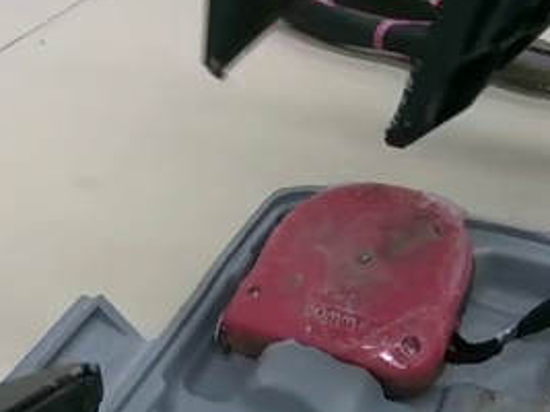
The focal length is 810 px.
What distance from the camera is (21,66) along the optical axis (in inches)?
15.38

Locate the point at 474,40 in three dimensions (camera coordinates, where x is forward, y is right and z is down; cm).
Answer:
(16.1, 3.9, -3.2)

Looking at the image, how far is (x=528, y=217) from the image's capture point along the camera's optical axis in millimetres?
272

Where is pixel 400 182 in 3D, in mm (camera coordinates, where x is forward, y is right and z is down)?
(294, 45, -8)

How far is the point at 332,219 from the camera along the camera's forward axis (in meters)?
0.243

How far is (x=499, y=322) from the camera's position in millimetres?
222

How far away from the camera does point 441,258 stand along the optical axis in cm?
22.4

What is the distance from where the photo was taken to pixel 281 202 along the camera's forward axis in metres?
0.262

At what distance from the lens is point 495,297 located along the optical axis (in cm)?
23.1

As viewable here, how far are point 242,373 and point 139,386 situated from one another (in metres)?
0.028

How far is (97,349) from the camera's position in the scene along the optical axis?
203 millimetres

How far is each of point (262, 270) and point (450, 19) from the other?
92 mm

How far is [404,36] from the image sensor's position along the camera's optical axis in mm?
378

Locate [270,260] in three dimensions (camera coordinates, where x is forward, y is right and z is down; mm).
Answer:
(231, -1, 16)
